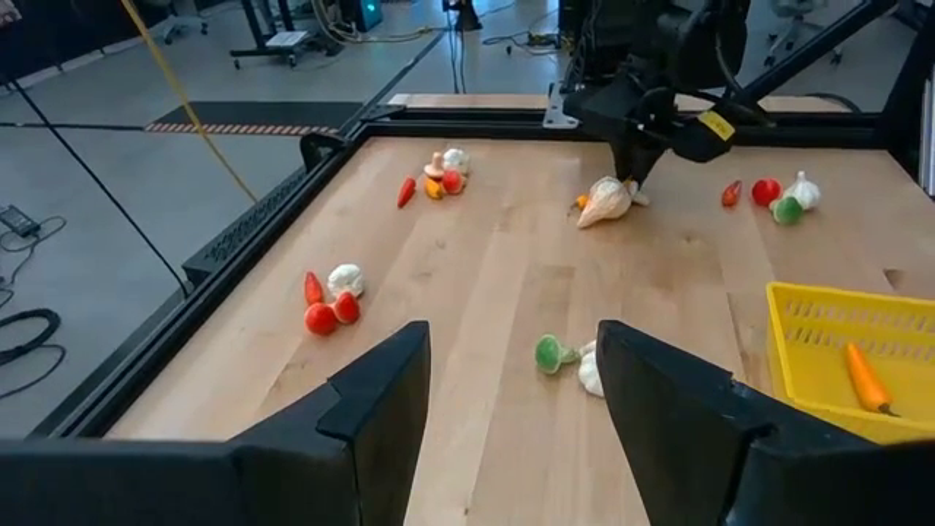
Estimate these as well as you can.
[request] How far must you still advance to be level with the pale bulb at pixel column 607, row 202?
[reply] 16.3 inches or so.
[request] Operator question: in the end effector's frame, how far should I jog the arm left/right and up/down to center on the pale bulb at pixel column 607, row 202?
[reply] Move 5.4 inches to the right and 2.1 inches down.
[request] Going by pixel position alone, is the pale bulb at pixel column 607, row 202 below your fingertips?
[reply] No.
